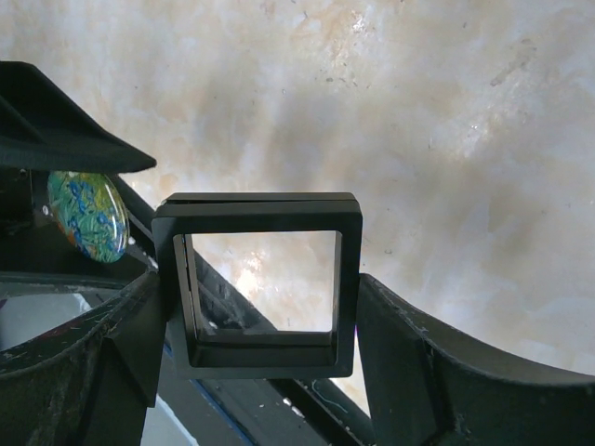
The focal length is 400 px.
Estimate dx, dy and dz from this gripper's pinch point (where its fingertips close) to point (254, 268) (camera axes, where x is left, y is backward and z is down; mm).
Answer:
(15, -115, 9)

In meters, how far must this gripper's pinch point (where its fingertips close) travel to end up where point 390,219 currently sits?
0.083

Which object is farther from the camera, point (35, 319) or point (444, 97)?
point (35, 319)

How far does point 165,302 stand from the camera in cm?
13.2

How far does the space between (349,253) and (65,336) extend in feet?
0.286

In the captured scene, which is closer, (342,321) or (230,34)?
(342,321)

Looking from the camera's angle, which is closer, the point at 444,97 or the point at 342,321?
the point at 342,321

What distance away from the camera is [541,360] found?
0.581ft

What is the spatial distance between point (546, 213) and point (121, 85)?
0.950 feet

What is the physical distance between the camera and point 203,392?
0.315m

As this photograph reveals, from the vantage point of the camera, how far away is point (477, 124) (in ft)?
0.563

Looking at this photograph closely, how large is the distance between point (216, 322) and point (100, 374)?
22.5 centimetres

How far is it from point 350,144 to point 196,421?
0.866 ft

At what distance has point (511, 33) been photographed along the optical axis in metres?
0.158

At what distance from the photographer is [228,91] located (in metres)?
0.242

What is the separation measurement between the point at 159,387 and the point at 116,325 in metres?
0.298

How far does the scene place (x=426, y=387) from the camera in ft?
0.256

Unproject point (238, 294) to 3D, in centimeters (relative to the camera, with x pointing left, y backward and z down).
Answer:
(4.2, -28.0, 5.0)

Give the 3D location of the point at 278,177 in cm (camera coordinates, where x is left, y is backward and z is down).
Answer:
(1.2, -23.5, -2.6)

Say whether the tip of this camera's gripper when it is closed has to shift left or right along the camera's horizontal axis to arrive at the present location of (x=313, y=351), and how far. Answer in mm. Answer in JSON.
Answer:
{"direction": "right", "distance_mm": 20}

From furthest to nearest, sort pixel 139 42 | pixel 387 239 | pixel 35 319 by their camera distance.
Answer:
pixel 35 319
pixel 139 42
pixel 387 239

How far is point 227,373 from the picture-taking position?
15.1cm

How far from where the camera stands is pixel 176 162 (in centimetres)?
28.4

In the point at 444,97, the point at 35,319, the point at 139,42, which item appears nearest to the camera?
the point at 444,97

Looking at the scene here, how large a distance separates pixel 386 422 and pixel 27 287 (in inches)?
5.34

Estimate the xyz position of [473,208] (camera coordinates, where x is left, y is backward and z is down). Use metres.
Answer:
(-0.076, -0.179, -0.006)

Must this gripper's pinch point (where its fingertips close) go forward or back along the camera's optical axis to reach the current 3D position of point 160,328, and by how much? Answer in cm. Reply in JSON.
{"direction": "back", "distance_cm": 2.6}
